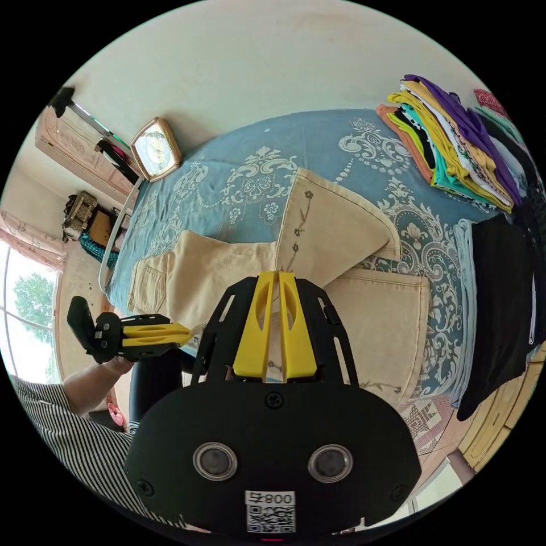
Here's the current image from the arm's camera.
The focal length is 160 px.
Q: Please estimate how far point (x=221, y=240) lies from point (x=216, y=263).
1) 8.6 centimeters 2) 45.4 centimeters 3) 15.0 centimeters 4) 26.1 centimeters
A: 1)
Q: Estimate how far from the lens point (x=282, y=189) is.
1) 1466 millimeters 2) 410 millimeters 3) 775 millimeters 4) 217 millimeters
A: 2)
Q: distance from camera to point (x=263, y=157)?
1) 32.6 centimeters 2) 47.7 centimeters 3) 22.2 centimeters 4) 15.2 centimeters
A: 2)
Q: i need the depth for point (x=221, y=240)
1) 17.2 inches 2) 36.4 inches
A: 1)
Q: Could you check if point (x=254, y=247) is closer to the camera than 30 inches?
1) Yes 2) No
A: 1)
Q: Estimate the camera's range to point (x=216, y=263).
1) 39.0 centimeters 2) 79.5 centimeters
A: 1)
